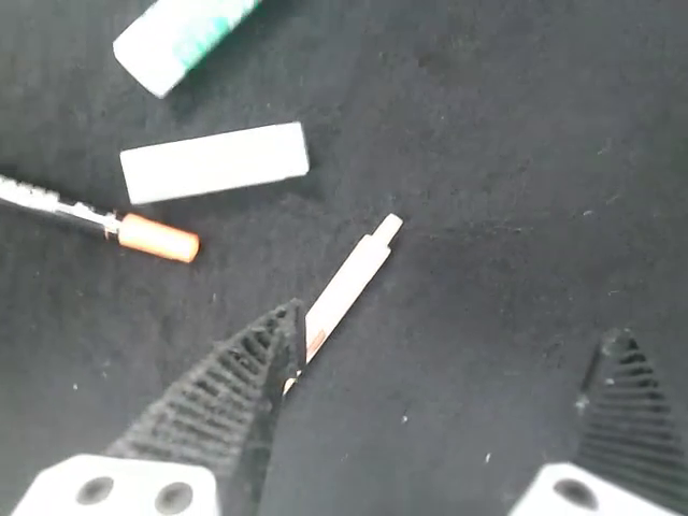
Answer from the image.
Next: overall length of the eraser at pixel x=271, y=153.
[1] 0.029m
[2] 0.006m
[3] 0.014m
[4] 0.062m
4
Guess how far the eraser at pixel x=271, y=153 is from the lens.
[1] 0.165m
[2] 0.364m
1
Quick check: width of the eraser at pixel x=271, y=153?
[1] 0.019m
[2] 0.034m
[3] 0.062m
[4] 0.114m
1
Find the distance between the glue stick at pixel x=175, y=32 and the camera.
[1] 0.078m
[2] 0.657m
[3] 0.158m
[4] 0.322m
3
